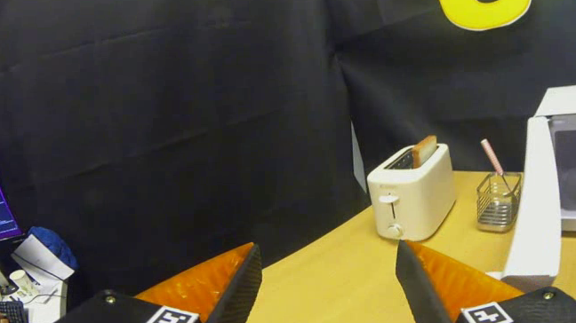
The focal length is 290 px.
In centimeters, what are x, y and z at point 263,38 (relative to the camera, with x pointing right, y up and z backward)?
(-8.9, 44.4, -84.9)

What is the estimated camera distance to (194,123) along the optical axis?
79.1cm

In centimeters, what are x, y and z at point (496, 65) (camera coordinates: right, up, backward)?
(52.4, 27.3, -56.2)

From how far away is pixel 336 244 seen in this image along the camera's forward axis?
60.7cm

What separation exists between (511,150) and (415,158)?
360 mm

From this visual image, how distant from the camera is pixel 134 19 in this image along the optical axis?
66.3 centimetres

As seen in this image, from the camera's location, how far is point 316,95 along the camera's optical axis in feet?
3.135

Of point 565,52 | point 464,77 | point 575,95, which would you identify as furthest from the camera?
point 464,77

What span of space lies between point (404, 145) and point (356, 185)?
259mm

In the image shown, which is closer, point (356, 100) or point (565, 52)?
point (565, 52)

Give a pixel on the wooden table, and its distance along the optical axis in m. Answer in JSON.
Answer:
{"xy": [340, 318], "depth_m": 0.376}

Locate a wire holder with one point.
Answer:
[498,201]

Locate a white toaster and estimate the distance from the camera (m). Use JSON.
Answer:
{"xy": [411, 193], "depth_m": 0.461}

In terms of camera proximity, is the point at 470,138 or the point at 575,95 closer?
the point at 575,95

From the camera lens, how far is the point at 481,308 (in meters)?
0.065

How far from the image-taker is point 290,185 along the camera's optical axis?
943 millimetres

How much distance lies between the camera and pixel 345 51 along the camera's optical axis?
980mm

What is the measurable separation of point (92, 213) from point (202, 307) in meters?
0.798

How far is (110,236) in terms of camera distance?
705 millimetres

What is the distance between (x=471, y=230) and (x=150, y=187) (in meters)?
0.788
